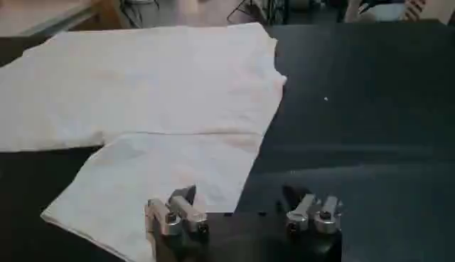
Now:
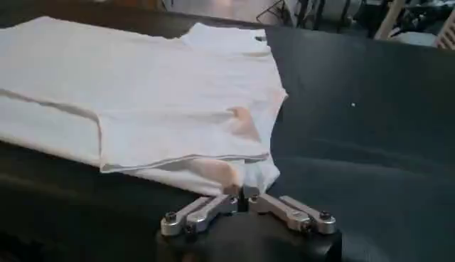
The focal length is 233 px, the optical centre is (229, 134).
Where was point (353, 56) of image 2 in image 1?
[323, 42]
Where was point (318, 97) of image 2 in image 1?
[292, 94]
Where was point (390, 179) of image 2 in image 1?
[383, 174]
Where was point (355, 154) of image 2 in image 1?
[341, 153]
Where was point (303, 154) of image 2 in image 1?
[283, 164]
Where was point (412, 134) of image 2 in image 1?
[398, 117]
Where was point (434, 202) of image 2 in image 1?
[435, 193]
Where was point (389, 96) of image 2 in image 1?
[366, 78]
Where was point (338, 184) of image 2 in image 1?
[327, 193]
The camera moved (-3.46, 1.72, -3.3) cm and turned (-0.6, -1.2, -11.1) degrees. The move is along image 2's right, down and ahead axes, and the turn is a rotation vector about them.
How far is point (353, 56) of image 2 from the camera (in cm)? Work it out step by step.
Same point in image 1: (323, 42)
Lens distortion: small
With the camera's turn undone = (323, 42) rotated by (0.6, 1.2, 11.1) degrees = (346, 59)
Parallax in x = 346 − 353 = -7 px, too small to triangulate
Depth ≈ 50.7 cm
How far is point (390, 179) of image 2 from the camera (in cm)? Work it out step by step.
Same point in image 1: (383, 174)
Lens distortion: small
With the camera's turn undone = (383, 174) rotated by (0.6, 1.2, 11.1) degrees = (379, 202)
Parallax in y = 202 − 179 = 23 px
Pixels from centre = 202 − 134 = 68 px
Depth = (focal length × move down − pixels from centre × move ahead) / parallax = (233 × 1.72 − 68 × (-3.3)) / 23 = (400.76 − (-224.4)) / 23 = 625.16 / 23 = 27.2 cm
